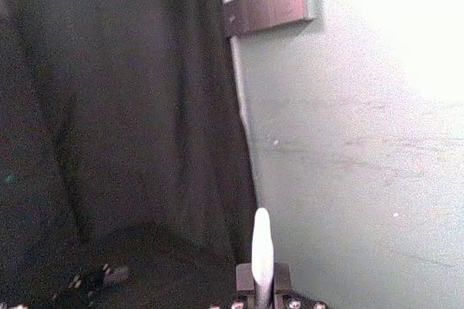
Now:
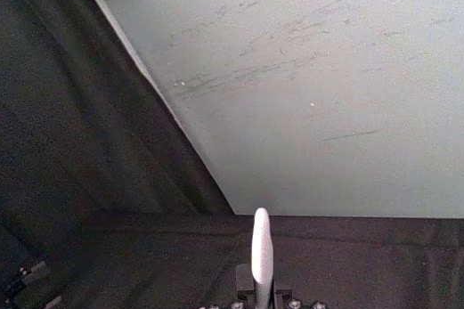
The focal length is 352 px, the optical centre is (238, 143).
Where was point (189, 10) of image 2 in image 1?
[315, 86]
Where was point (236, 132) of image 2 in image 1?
[305, 205]
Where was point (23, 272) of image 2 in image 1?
[107, 269]
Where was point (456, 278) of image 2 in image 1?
out of view
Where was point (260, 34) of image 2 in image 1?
[374, 134]
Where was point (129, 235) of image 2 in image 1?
[183, 263]
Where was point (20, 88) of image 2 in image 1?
[139, 90]
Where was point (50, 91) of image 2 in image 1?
[161, 102]
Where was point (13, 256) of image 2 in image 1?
[65, 233]
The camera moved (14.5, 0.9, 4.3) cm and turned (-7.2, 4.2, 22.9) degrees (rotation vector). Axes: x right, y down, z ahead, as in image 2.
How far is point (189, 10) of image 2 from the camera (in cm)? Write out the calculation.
Match in image 1: (315, 86)
Lens distortion: small
Without the rotation = (315, 86) rotated by (7.2, -4.2, -22.9) degrees = (254, 20)
Shift in x = 254 - 189 = 65 px
Pixels from centre = 254 - 238 = 16 px
Depth = (focal length · move right - pixels from centre · move ahead) / shift = (352 · 14.5 - 16 · 4.3) / 65 = (5104 - 68.8) / 65 = 5035.2 / 65 = 77.5 cm
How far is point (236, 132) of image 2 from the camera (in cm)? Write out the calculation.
Match in image 1: (305, 205)
Lens distortion: small
Without the rotation = (305, 205) rotated by (7.2, -4.2, -22.9) degrees = (288, 136)
Shift in x = 288 - 236 = 52 px
Pixels from centre = 288 - 238 = 50 px
Depth = (focal length · move right - pixels from centre · move ahead) / shift = (352 · 14.5 - 50 · 4.3) / 52 = (5104 - 215) / 52 = 4889 / 52 = 94.0 cm
